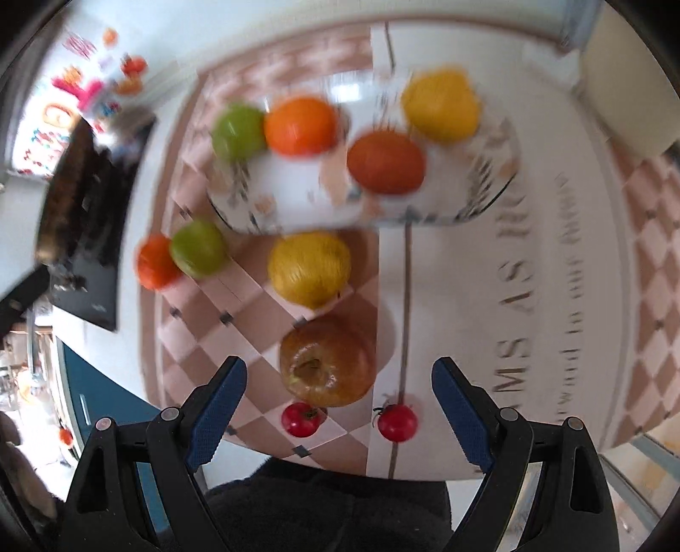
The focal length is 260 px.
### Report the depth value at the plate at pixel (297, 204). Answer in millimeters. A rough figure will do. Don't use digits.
Two hundred sixteen millimetres.

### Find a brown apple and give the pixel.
(327, 366)

